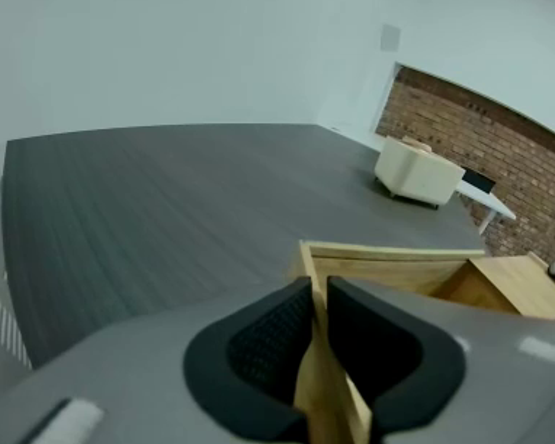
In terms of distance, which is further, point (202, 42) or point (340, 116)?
point (340, 116)

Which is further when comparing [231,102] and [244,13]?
[231,102]

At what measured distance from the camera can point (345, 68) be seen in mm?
1011

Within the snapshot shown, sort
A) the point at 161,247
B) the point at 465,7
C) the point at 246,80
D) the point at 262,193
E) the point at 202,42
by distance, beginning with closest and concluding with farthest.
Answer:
the point at 161,247
the point at 262,193
the point at 202,42
the point at 246,80
the point at 465,7

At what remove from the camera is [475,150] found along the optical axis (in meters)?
1.288

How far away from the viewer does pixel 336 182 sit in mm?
470

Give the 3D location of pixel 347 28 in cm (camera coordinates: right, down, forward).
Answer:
(32.3, -96.9, 79.5)

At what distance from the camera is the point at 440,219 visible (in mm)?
449

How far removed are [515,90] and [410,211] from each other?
5.687 ft

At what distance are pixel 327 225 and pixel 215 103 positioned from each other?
47.8 cm

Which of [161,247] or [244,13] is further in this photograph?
[244,13]

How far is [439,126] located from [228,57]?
5.800 feet

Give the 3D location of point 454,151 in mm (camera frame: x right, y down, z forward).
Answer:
(1466, -542, 1401)

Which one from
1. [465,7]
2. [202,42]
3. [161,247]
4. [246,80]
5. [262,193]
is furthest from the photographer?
[465,7]

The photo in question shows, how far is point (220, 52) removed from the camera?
1.509ft

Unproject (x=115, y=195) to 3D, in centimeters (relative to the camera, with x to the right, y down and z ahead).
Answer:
(-19.9, -2.5, 24.6)

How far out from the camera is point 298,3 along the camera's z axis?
508 millimetres

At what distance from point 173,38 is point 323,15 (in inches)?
25.63

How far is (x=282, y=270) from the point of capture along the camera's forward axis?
0.760 feet

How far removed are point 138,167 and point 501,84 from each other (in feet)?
6.990

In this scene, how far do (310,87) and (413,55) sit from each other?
116.1cm

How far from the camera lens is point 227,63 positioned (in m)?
0.495

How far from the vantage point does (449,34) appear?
94.4 cm
